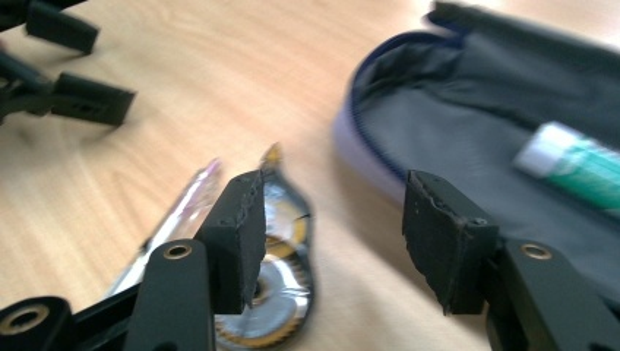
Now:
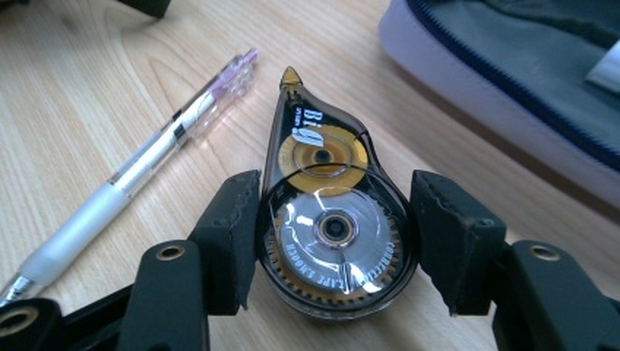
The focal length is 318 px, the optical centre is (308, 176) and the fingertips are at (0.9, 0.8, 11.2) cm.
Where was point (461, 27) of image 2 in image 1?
[400, 123]
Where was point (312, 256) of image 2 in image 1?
out of view
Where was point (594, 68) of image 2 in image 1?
[519, 153]
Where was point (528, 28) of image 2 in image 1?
[462, 115]
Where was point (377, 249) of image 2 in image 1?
out of view
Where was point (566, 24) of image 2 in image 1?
[494, 109]
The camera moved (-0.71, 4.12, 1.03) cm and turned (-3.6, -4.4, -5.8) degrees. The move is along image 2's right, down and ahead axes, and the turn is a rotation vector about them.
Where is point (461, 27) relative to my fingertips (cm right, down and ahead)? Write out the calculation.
Match in image 1: (400, 123)
Lens distortion: small
Without the rotation = (400, 123) rotated by (3.6, 4.4, 5.8) degrees = (435, 112)
Disparity in y = 112 - 27 = 85 px
Pixels from centre = 112 - 176 = -64 px
Depth = (focal length * move down - pixels from centre * move ahead) / disparity = (318 * 4.12 - (-64) * 1.03) / 85 = (1310.16 - (-65.92)) / 85 = 1376.08 / 85 = 16.2 cm
Right of the camera ~ 7.9 cm
Down from the camera ~ -7.7 cm
Offset = (right, down, depth) - fingertips = (7.9, -7.7, 16.2) - (0.9, 0.8, 11.2) = (7.0, -8.5, 5.0) cm
Between the fingers? no
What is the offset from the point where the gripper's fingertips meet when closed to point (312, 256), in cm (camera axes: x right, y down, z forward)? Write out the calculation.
Match in image 1: out of view, so can't triangulate
Depth by eye ~ 8.5 cm
Right of the camera = (x - centre x) * depth / focal length = (312 - 308) * 8.5 / 318 = 0.1 cm
Down from the camera = (y - centre y) * depth / focal length = (256 - 176) * 8.5 / 318 = 2.1 cm
Offset = (right, down, depth) - fingertips = (0.1, 2.1, 8.5) - (0.9, 0.8, 11.2) = (-0.8, 1.3, -2.7) cm
Between the fingers? maybe
